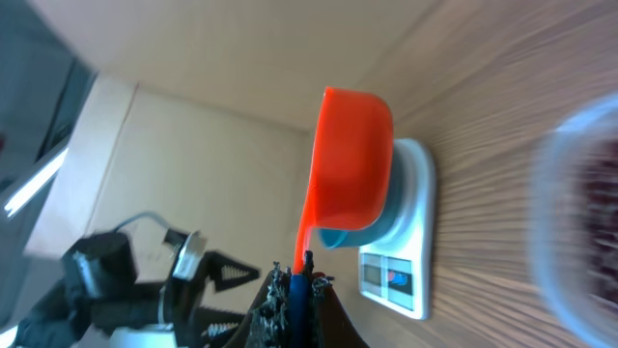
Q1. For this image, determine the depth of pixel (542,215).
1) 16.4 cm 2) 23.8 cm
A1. 1

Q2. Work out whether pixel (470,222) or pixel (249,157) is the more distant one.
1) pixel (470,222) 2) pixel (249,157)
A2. 2

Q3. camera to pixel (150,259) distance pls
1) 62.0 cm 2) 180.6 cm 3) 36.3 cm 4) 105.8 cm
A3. 4

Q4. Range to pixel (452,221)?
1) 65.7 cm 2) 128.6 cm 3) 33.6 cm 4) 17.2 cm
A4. 3

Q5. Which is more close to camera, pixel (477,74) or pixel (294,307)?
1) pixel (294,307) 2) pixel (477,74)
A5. 1

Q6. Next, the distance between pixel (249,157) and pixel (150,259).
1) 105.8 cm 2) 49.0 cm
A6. 2

